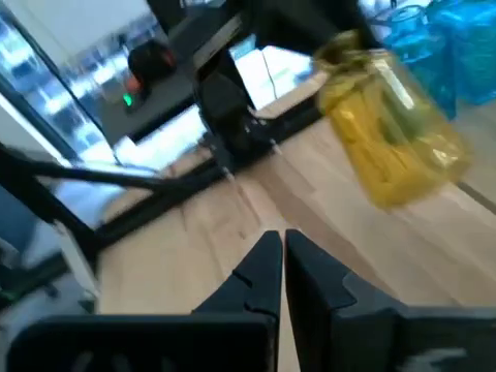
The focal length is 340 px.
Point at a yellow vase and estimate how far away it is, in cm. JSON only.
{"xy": [406, 151], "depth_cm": 20.0}
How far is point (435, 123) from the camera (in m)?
0.196
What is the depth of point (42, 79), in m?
3.059
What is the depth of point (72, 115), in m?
3.300
